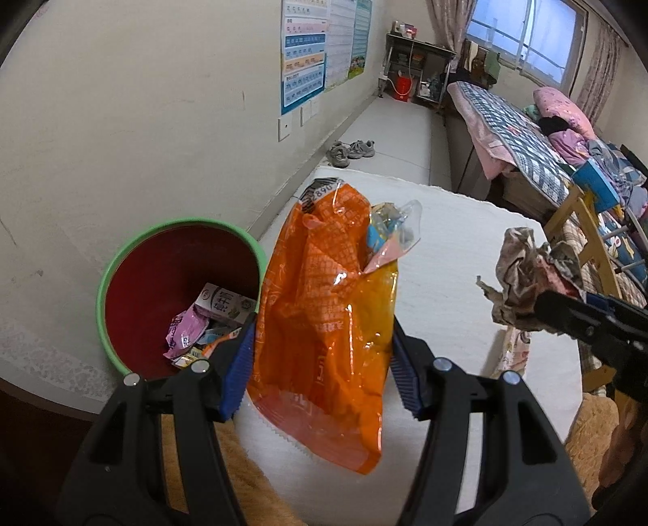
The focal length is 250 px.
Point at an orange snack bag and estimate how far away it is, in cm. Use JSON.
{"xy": [324, 303], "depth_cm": 8.7}
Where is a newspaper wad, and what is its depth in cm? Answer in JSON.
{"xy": [526, 271], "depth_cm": 11.3}
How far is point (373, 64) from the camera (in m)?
1.582
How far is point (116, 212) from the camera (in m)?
0.320
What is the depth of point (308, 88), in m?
0.825
